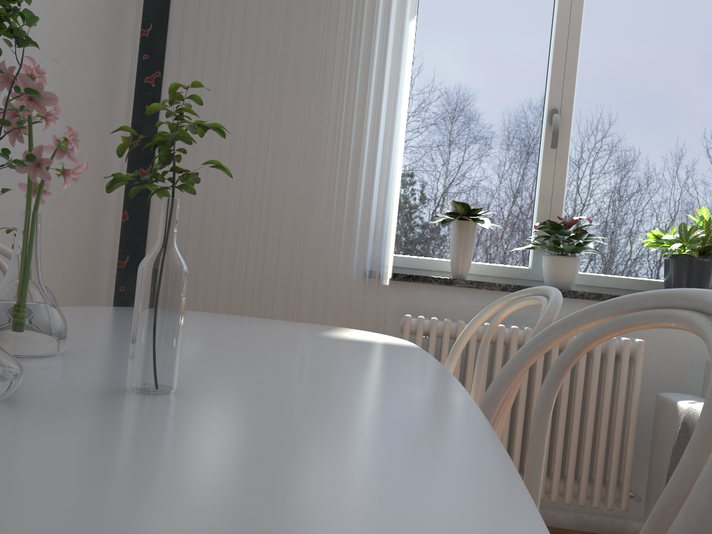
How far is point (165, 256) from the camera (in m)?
0.558
